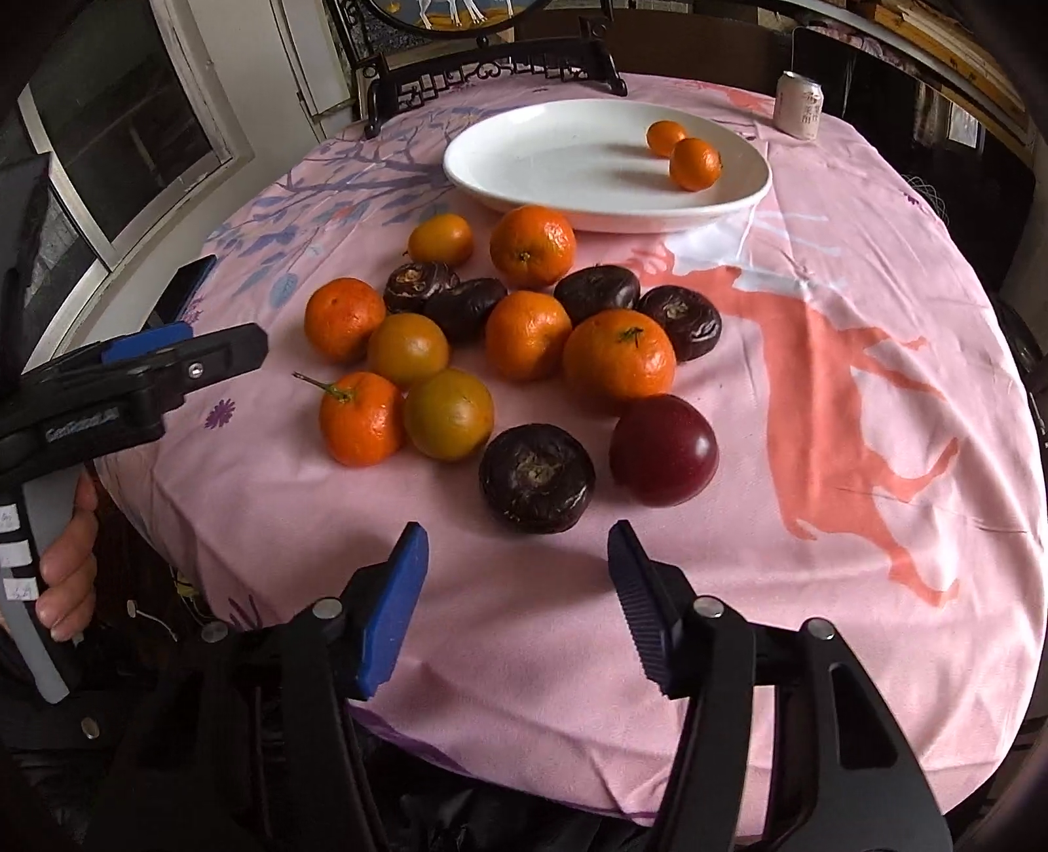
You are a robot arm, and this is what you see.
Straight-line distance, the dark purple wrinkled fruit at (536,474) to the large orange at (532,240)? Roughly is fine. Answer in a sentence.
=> The straight-line distance between the dark purple wrinkled fruit at (536,474) and the large orange at (532,240) is 120 mm.
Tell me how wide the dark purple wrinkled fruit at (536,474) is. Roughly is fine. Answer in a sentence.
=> The estimated width of the dark purple wrinkled fruit at (536,474) is 41 mm.
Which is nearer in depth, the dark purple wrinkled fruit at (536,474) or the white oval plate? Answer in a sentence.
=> In this photo, of the dark purple wrinkled fruit at (536,474) and the white oval plate, the one closer to the camera is the dark purple wrinkled fruit.
